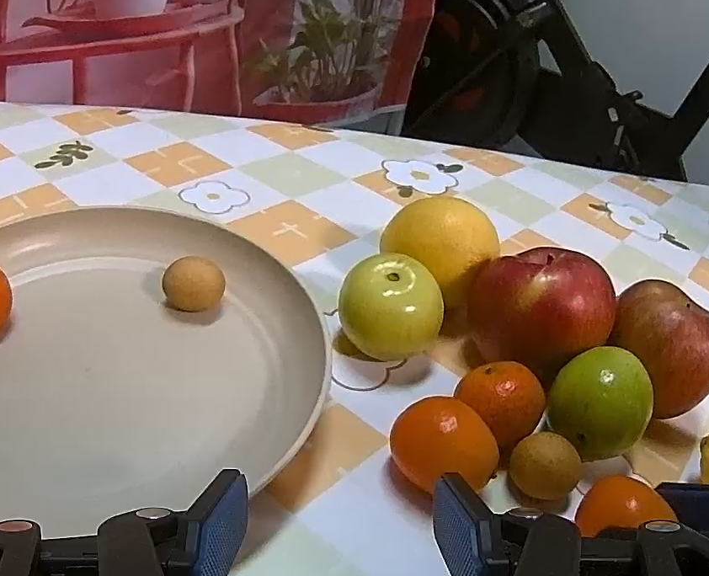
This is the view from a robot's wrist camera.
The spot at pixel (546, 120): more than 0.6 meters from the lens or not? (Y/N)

Y.

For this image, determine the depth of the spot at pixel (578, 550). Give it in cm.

Around 9.1 centimeters.

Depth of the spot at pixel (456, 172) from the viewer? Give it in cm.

Around 47.7 centimeters.

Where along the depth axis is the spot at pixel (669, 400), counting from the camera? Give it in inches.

Around 10.2 inches.

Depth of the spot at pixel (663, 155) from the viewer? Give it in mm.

Around 1156 millimeters.

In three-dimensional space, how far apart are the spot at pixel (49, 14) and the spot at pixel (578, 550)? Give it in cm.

Around 86.1 centimeters.

